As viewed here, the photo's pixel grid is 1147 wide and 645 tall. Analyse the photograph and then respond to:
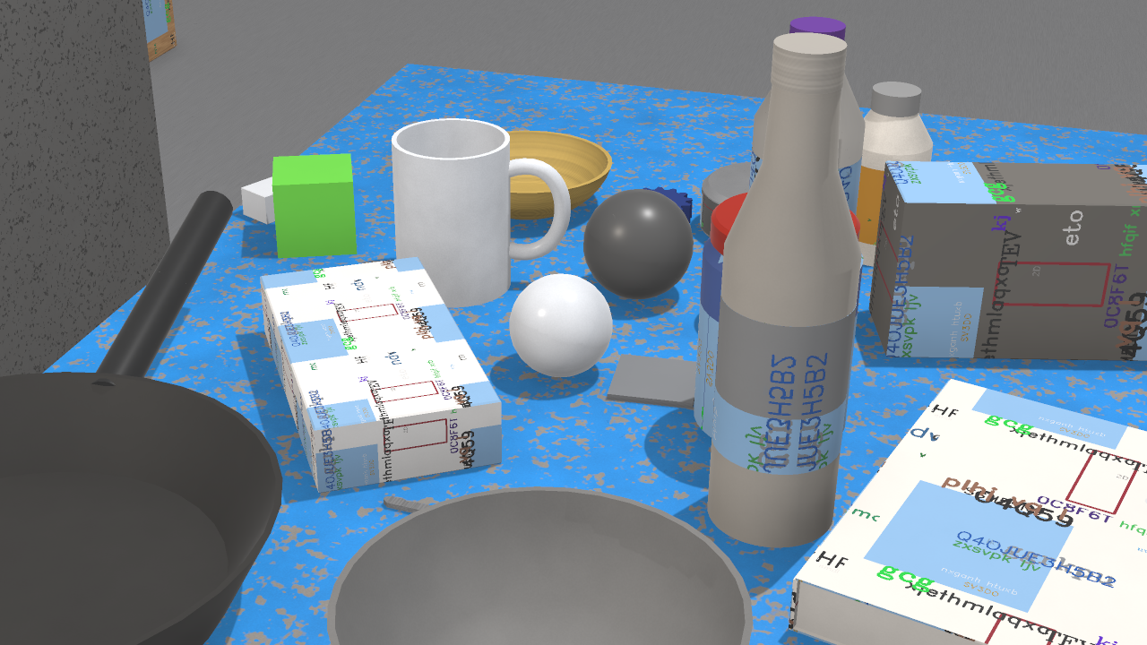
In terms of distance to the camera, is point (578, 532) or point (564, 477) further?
point (564, 477)

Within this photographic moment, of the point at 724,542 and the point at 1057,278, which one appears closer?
the point at 724,542

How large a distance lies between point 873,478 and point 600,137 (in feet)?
1.76

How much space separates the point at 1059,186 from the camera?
85.7 centimetres

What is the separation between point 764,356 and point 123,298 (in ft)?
3.02

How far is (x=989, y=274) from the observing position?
2.804 ft

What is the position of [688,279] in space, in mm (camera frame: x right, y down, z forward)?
(72, -27, 968)

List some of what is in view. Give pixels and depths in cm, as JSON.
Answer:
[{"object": "cube", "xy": [314, 205], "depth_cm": 97.5}, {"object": "ball", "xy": [638, 244], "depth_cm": 90.0}]

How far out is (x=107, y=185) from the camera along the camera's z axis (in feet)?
4.55

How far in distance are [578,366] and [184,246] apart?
0.23 m

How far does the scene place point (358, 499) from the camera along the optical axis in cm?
74.4

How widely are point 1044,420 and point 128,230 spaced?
93.8cm

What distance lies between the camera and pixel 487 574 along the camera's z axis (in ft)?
2.15

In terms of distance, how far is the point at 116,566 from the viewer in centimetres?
68.7

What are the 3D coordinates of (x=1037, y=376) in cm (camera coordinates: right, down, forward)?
(25.9, 3.0, 86.2)

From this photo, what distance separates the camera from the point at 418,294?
86.1cm

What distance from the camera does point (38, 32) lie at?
4.109ft
